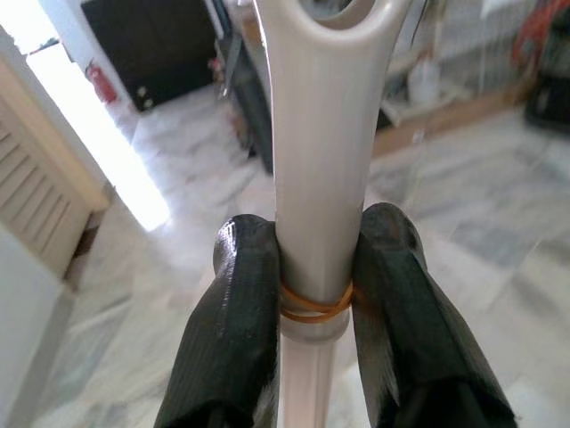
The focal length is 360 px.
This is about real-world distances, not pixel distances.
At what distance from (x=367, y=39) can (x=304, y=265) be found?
0.164ft

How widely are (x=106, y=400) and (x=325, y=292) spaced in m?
1.185

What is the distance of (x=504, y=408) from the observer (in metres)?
0.068

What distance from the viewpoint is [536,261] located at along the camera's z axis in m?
0.986

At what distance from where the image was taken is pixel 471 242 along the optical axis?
1097mm

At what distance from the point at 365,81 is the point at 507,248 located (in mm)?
1163

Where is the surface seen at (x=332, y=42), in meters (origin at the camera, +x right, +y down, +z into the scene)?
(0.007, -0.028, 0.059)

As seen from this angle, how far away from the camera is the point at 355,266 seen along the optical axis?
0.090m

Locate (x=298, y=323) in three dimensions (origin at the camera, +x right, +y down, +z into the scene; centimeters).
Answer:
(0.2, 2.9, 9.7)

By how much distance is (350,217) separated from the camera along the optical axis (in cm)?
8.1

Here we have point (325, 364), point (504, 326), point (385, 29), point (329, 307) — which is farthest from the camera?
point (504, 326)

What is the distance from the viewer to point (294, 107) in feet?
0.218

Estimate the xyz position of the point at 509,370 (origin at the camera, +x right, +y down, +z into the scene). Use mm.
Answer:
(510, 363, 836)

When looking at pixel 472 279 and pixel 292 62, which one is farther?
pixel 472 279

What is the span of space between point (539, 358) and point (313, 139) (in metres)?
1.021

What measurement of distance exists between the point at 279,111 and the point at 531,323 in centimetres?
104.6

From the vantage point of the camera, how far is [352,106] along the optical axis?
6.6cm

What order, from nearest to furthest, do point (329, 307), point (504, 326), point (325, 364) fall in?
point (329, 307)
point (325, 364)
point (504, 326)

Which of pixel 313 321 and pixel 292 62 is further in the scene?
pixel 313 321

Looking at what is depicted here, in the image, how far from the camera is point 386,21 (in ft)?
0.201

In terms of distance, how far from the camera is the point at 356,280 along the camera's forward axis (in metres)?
0.089

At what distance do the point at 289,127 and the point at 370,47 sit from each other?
0.020 m
